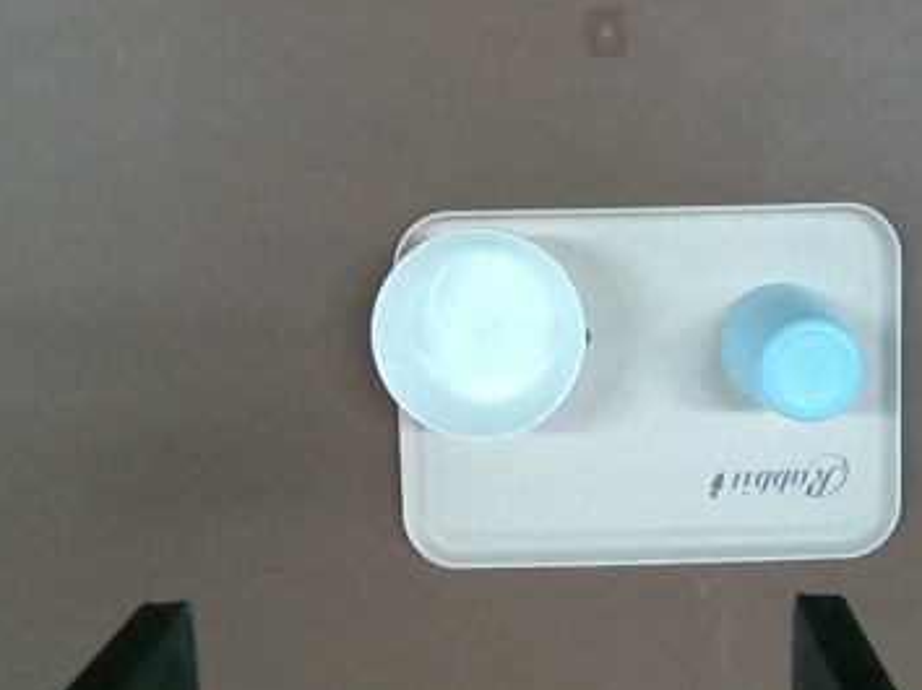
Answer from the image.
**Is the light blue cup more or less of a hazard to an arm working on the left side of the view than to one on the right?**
less

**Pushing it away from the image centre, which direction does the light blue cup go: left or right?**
right

